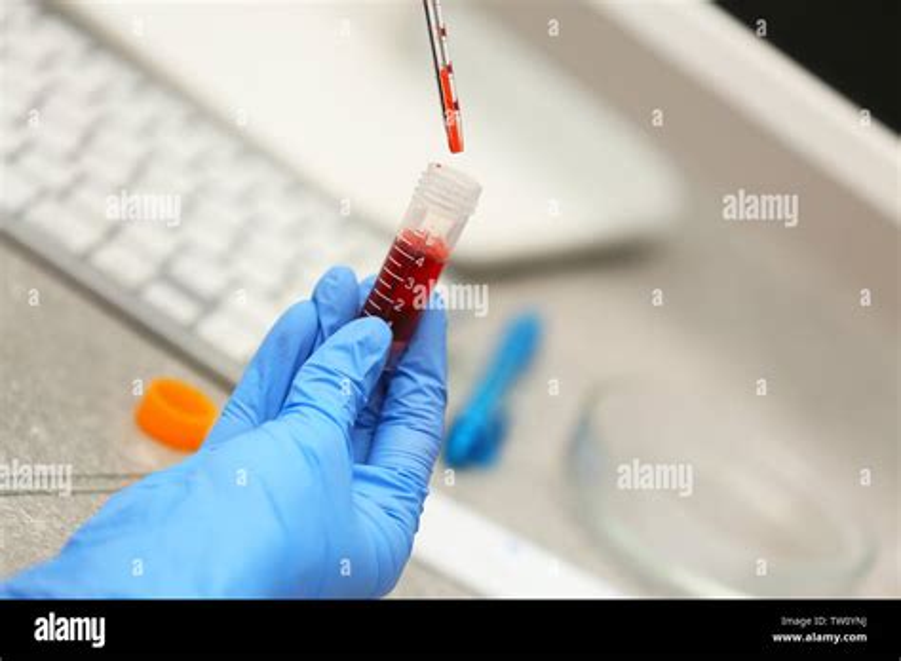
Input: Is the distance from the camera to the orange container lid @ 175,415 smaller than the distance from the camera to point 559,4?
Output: Yes
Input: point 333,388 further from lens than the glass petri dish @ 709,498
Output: No
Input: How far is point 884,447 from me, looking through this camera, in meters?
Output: Approximately 0.684 m
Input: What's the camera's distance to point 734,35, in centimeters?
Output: Approximately 69.0 cm
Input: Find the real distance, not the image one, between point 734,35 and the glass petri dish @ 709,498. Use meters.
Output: Approximately 0.164 m
